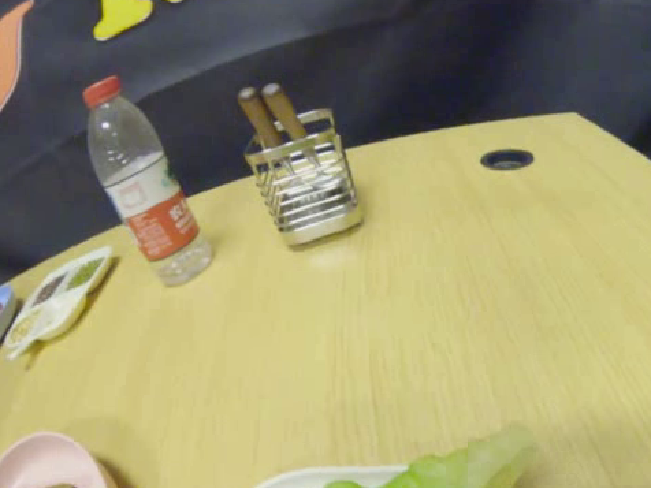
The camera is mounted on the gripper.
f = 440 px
The real-world distance between the surface at (137, 257) and the surface at (620, 473) is approximately 22.2 inches.
The camera's distance to the surface at (137, 257) comes out to 21.4 inches.
The surface at (620, 473) is at a depth of 5.3 inches.
By my estimate, the surface at (480, 38) is 25.2 inches from the camera.
The offset in depth of the surface at (133, 298) relative to the surface at (423, 405) is 9.3 inches.
From the lens, the surface at (260, 336) is about 12.4 inches away.
The distance between the lens and the surface at (166, 218) is 15.6 inches.
The distance separating the surface at (166, 218) and the surface at (423, 405) is roughly 11.9 inches.
